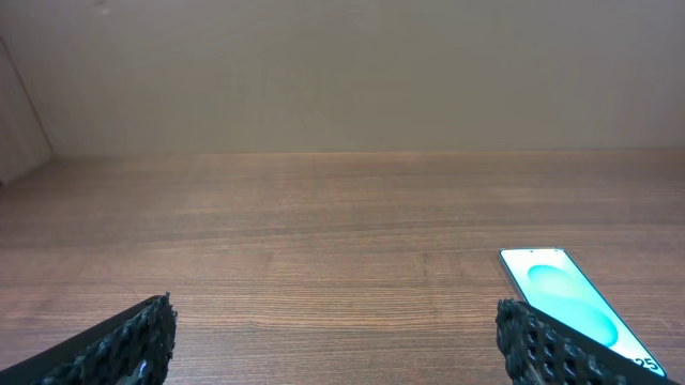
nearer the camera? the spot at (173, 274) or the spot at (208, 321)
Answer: spot at (208, 321)
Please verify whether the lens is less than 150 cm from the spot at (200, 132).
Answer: Yep
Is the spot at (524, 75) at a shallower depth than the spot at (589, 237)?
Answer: Nope
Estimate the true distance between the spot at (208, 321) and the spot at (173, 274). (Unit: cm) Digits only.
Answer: 8.4
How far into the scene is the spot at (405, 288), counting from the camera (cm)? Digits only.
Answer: 33.9
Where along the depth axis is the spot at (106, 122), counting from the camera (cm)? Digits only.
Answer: 61.3
